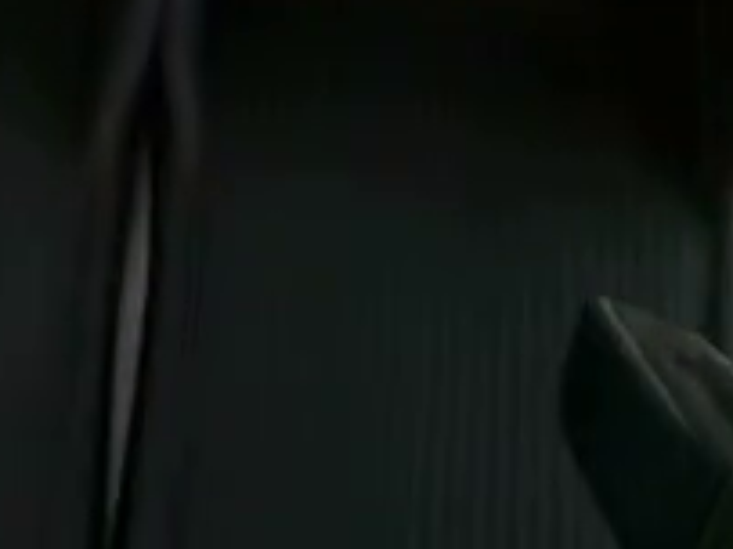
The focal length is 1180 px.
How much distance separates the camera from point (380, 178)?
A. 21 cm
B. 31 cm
B.
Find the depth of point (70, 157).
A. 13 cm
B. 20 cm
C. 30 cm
C.
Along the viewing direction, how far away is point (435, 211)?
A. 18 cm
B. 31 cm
B.
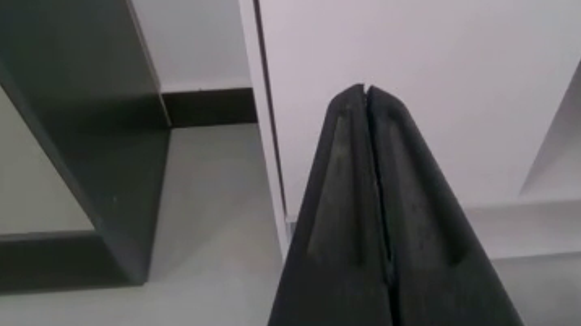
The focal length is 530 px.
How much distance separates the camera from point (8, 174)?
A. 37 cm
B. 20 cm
A.
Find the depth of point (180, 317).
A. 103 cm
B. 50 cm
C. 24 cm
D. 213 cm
B.
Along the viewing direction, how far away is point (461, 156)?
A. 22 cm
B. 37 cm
B.
